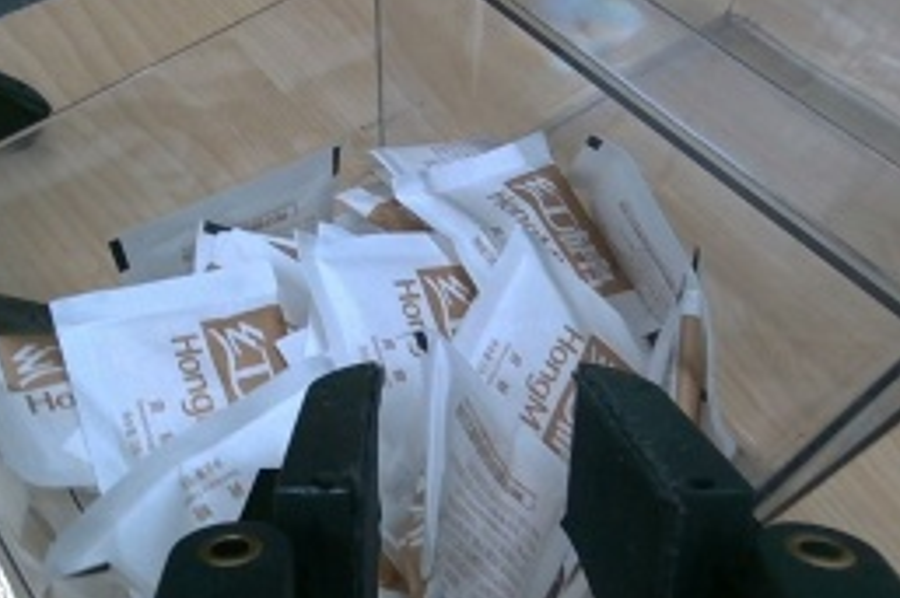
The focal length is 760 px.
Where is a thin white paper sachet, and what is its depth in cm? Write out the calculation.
Position in the image: (169, 340)
Endpoints: (74, 396), (277, 342)
Apparent span = sqrt((277 - 74)^2 + (396 - 342)^2) = 210 px
Actual span: about 4.4 cm
Distance = focal length * actual span / apparent span = 760 * 4.4 / 210 = 15.9 cm
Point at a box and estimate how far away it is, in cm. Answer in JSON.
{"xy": [880, 117], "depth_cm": 29.5}
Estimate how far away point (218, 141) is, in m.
0.204
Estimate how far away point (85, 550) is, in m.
0.125
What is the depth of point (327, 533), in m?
0.074
